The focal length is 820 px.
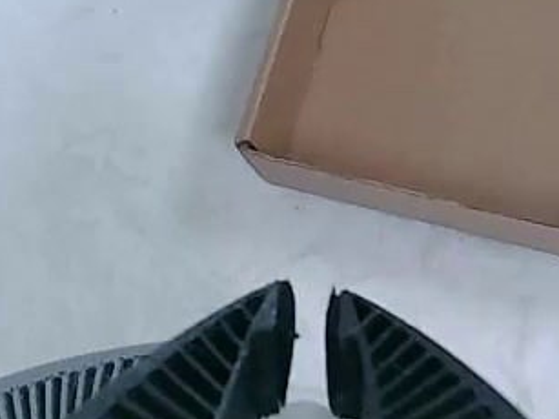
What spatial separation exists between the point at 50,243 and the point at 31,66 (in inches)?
2.94

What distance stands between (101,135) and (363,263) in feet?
0.39

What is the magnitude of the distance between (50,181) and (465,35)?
0.581 ft

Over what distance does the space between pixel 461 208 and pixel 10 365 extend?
0.18 metres

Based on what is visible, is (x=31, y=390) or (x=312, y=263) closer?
(x=31, y=390)

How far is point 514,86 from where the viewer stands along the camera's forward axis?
0.32 metres

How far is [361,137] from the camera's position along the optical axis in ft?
1.05

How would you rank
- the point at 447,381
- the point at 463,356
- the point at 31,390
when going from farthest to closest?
1. the point at 463,356
2. the point at 31,390
3. the point at 447,381

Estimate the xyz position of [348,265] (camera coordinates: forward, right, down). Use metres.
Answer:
(0.310, 0.026, 0.021)

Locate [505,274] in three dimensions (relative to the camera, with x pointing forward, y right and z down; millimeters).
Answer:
(300, 84, 24)

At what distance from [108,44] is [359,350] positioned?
256 millimetres

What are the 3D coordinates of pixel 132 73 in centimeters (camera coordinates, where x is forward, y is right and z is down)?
(34.0, -6.0, -5.6)

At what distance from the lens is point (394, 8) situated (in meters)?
0.34

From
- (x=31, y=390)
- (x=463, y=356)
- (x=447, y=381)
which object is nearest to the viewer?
(x=447, y=381)

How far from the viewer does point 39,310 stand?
32.7 cm

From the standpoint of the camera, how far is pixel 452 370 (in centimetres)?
11.1

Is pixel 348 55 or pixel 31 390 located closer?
pixel 31 390

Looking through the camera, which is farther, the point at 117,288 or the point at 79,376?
the point at 117,288

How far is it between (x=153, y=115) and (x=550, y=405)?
188mm

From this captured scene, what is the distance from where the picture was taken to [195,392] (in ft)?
0.36

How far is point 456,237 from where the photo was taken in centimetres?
30.5

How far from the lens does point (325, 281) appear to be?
31.0 cm

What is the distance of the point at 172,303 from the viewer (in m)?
0.32
